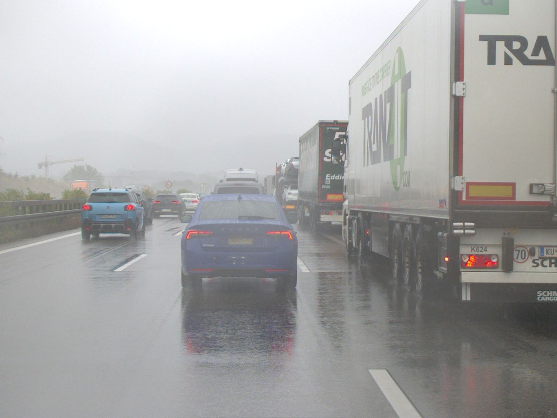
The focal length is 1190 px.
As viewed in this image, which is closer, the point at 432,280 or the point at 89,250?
the point at 432,280

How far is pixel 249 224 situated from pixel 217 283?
0.96 metres

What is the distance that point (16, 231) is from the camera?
116 ft

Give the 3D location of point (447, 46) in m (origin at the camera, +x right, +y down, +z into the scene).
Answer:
(1.86, -1.78, 13.16)

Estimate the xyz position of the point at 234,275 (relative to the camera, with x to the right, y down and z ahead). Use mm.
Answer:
(-632, 942, 17095)

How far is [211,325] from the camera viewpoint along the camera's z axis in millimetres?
17033

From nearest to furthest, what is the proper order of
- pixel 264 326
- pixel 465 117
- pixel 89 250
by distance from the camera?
pixel 465 117, pixel 264 326, pixel 89 250

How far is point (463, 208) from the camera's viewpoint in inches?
523

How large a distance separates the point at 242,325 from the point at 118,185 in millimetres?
19621

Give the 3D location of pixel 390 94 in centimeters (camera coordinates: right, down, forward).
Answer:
(124, -126, 1322)

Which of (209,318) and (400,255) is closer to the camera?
(400,255)

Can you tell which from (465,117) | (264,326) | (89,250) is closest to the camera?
(465,117)

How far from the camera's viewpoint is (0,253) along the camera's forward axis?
28238 mm

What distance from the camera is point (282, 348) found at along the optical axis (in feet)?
55.8

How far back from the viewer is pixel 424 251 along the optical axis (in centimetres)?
1329

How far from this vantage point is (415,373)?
1323 cm

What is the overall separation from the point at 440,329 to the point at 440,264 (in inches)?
28.6

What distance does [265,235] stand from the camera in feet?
56.1

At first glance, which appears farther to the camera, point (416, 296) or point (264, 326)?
point (264, 326)

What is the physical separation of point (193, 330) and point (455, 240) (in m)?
5.14

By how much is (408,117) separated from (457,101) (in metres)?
0.57

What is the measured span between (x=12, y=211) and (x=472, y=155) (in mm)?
20227

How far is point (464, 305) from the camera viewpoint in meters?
13.2
